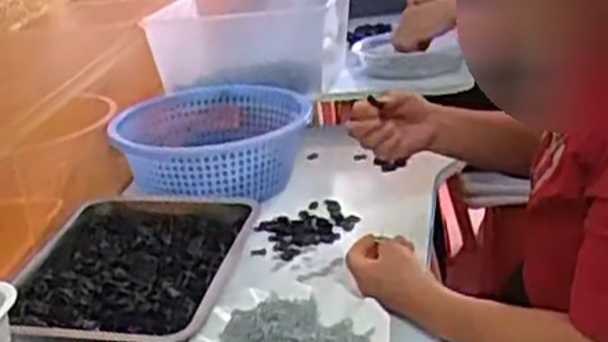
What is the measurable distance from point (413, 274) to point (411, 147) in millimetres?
199

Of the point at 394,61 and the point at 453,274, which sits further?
the point at 453,274

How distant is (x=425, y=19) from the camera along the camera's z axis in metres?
1.556

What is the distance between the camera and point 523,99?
1076 mm

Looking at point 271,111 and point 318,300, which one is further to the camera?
point 271,111

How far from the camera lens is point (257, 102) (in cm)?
138.1

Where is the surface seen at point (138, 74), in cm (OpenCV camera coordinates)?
(-27.2, -15.8, 146.4)

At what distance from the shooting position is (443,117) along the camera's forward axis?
108.1cm

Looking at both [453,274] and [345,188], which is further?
[453,274]

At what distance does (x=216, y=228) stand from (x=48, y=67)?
1.701 ft

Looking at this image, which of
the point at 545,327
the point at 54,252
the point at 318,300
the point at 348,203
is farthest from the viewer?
the point at 348,203

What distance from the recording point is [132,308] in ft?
3.131

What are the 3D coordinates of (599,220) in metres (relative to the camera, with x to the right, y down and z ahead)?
(0.231, 0.039, 0.739)

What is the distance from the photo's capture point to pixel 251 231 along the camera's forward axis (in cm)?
113.3

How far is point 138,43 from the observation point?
140.3 centimetres

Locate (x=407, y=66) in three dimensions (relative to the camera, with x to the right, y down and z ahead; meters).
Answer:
(0.168, -0.171, 1.494)

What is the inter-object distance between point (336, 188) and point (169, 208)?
0.248 meters

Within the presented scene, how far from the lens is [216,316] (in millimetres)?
913

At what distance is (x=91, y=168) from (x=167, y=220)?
0.215 metres

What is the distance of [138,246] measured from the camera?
109.0 centimetres

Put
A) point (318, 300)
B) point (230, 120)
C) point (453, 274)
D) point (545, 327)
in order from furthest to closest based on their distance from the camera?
point (453, 274), point (230, 120), point (318, 300), point (545, 327)

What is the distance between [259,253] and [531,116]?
36.3 centimetres

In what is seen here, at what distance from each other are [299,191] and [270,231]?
106 millimetres
